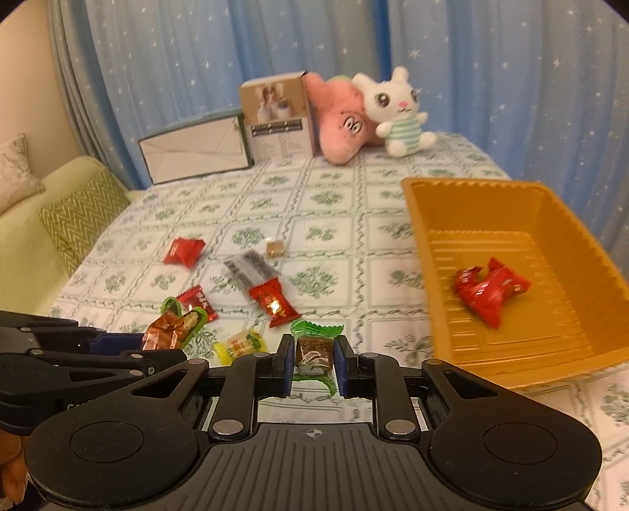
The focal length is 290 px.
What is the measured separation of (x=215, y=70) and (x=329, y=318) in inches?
35.94

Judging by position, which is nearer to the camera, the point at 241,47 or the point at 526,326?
the point at 526,326

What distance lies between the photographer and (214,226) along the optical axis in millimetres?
432

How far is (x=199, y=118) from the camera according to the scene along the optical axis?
0.583 m

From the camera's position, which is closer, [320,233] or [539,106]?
[320,233]

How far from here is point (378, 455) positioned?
0.048 metres

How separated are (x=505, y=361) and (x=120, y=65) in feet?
5.001

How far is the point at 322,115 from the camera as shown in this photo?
0.548 m

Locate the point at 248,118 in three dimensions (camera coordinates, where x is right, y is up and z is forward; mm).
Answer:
(-134, 321, 542)

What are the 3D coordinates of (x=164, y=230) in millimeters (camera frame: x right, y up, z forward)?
(-252, 72, 452)

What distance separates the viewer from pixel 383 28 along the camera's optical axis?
52.3cm

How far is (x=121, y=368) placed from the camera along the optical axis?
12.4 centimetres

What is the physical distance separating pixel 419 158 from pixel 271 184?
29.6 centimetres

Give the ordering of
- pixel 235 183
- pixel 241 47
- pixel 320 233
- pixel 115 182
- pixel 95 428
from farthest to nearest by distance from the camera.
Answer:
pixel 115 182 > pixel 241 47 > pixel 235 183 > pixel 320 233 > pixel 95 428

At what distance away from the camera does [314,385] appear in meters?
0.225

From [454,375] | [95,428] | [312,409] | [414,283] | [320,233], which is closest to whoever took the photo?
[95,428]

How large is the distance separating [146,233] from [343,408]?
0.438 meters

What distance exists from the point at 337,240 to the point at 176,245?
0.215 m

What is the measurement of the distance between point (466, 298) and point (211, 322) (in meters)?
0.254

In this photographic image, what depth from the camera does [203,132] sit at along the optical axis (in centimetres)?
54.8

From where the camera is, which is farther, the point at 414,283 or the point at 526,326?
the point at 414,283

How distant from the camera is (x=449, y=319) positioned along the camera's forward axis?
0.815 ft

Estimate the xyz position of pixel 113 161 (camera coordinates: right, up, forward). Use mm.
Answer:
(-1018, 563, 1165)
